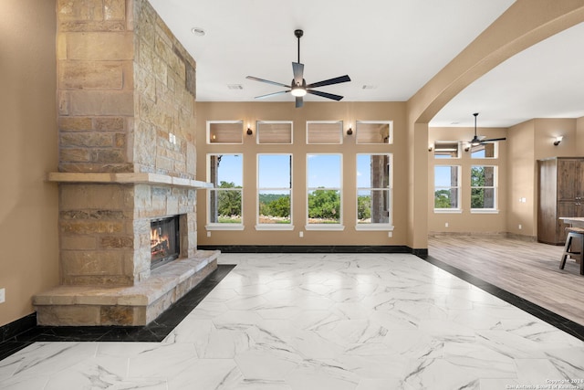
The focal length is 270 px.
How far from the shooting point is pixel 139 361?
2.19m

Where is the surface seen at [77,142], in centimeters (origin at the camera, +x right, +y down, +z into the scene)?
(-231, -57, 294)

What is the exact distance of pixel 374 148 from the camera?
21.3ft

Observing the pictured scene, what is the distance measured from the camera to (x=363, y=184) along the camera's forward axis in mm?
6707

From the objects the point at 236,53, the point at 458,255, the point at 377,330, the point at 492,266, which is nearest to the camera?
the point at 377,330

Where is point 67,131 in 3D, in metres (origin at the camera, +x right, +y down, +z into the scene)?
(-2.41, -0.68, 2.93)

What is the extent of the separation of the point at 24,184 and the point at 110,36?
1.75 meters

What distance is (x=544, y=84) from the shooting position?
5.48 metres

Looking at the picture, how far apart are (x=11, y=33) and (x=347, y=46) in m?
3.81

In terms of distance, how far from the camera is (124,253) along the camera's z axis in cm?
293

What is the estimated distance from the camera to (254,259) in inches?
224

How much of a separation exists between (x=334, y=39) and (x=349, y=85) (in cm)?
165

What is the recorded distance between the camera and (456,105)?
6762 millimetres

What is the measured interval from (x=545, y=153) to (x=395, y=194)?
5.17 meters

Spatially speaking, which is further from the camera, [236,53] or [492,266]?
[492,266]

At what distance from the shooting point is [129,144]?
9.65ft

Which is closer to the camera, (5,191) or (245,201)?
(5,191)

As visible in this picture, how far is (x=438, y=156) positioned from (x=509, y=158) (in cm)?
218

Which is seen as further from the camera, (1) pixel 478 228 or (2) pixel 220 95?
(1) pixel 478 228

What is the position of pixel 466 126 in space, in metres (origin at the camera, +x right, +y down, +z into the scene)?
(5.61, -2.20, 8.77)

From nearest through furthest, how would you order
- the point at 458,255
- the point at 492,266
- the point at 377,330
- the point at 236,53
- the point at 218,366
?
the point at 218,366
the point at 377,330
the point at 236,53
the point at 492,266
the point at 458,255

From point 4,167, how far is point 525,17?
534 cm

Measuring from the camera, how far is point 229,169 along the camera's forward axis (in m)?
6.68
